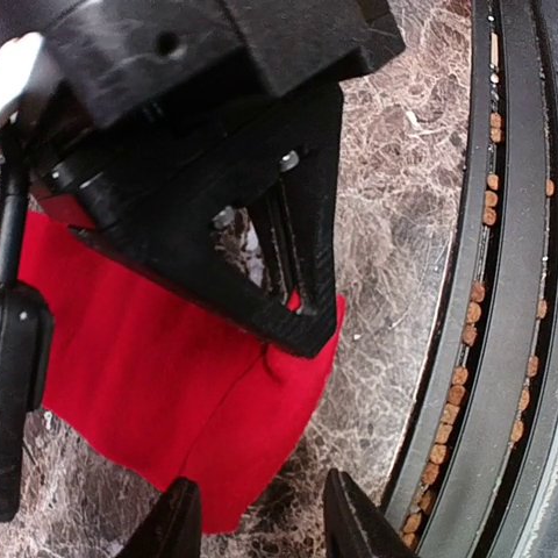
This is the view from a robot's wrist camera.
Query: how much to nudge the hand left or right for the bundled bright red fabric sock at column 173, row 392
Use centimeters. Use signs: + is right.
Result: -3.0
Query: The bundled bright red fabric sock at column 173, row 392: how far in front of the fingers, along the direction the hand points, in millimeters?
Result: 48
